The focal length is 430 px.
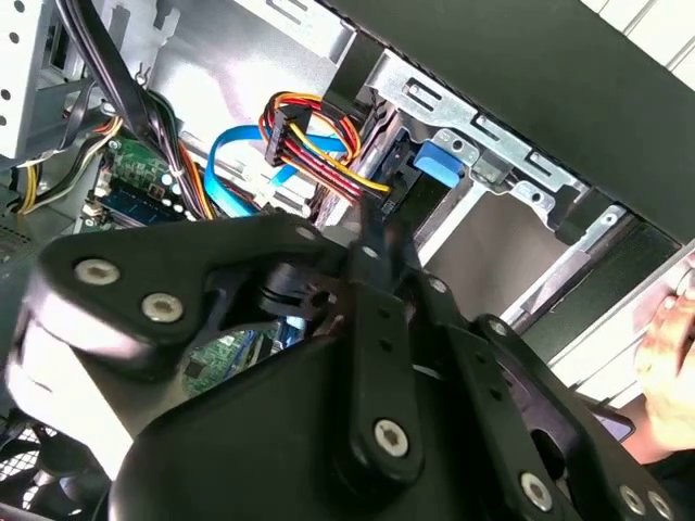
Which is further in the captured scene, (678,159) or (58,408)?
(678,159)

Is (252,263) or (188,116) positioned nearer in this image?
(252,263)

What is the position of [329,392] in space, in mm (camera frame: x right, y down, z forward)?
(-3, 25, 79)

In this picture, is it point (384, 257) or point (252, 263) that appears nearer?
point (252, 263)

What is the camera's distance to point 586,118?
128 mm

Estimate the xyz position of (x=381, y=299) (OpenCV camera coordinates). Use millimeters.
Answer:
(8, 10, 99)

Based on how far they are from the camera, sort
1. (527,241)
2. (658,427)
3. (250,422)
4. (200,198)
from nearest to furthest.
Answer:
(250,422)
(527,241)
(200,198)
(658,427)

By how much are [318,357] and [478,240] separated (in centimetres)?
21.1

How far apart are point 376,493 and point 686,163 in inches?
5.46

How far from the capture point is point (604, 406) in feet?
1.39

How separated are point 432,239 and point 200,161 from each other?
209 mm

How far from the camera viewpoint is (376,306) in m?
0.10

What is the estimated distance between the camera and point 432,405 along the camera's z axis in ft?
0.29

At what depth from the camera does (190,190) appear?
10.22 inches

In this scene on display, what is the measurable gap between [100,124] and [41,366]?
0.24 metres

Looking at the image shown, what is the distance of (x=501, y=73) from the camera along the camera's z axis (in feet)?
0.40

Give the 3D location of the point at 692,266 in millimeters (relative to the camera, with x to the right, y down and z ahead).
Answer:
(276, 8, 339)

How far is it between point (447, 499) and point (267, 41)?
285 mm

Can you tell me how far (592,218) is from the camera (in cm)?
14.8

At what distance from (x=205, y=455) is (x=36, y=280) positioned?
0.133 ft

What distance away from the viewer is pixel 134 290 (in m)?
0.07

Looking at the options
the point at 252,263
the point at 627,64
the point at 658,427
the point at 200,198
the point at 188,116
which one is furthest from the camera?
the point at 658,427

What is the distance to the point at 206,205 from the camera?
0.867 ft
